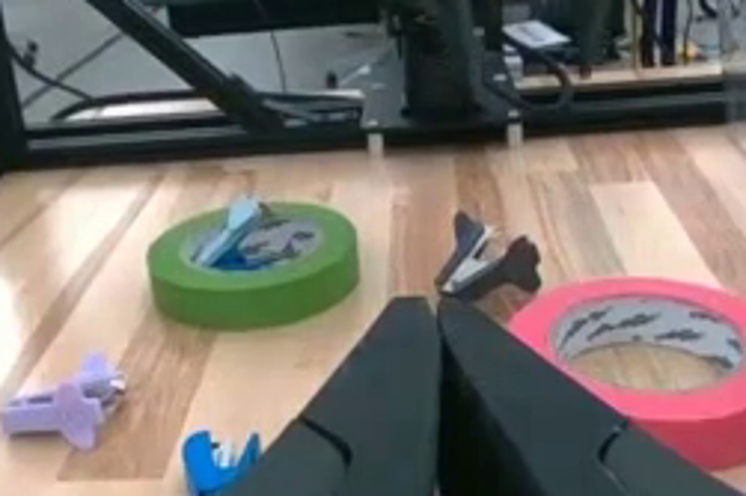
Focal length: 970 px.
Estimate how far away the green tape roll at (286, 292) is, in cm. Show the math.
True size ≈ 11.1 cm
Edge pixels: (153, 282), (355, 252)
Size in the image = √((355 - 153)² + (282 - 252)²) = 204 px
Depth = focal length · true size / size in the image = 970 · 11.1 / 204 = 52.8 cm
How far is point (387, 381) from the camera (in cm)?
8.2
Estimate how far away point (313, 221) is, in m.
0.574
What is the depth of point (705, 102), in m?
0.743
